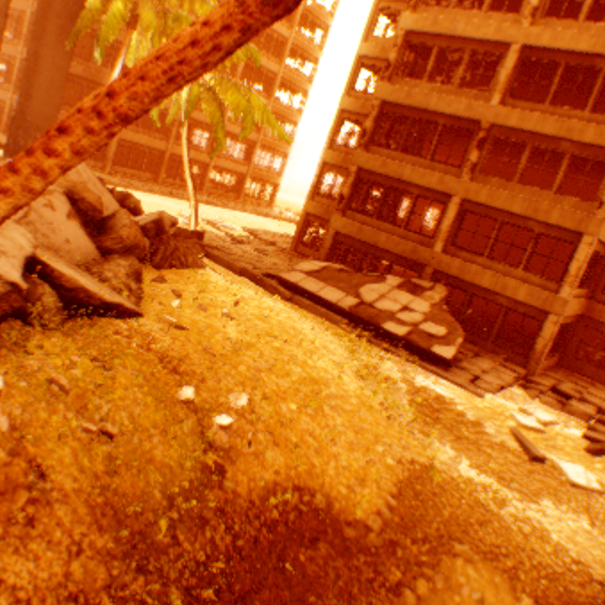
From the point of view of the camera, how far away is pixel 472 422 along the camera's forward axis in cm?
1601

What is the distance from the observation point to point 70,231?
11.7 m

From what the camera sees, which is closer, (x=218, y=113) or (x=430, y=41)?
(x=218, y=113)

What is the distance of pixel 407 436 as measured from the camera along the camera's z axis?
43.0ft

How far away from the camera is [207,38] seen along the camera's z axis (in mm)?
3609

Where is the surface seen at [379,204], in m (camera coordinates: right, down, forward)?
(3.24, -4.36, 25.20)

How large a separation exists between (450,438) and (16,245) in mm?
11200

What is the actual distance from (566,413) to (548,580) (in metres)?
9.55

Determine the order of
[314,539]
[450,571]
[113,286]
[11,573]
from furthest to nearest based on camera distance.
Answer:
[113,286]
[450,571]
[314,539]
[11,573]

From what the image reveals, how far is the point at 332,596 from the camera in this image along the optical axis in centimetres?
899

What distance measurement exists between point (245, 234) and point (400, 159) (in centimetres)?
1279

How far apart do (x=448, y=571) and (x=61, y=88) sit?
70.8 feet

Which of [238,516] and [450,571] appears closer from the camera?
[238,516]

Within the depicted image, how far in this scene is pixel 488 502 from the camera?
12.3 meters

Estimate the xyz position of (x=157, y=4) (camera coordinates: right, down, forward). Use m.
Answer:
(-5.59, -11.44, 20.93)

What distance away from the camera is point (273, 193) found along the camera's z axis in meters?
55.2

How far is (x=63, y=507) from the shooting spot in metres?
6.46

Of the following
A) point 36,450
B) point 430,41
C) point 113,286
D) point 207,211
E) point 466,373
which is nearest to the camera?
point 36,450

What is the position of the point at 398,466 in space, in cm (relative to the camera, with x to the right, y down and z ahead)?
(184, 322, 1168)

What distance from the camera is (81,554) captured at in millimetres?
6322

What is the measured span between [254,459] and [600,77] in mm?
19030

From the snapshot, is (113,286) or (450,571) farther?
(113,286)

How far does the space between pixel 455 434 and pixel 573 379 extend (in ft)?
37.0
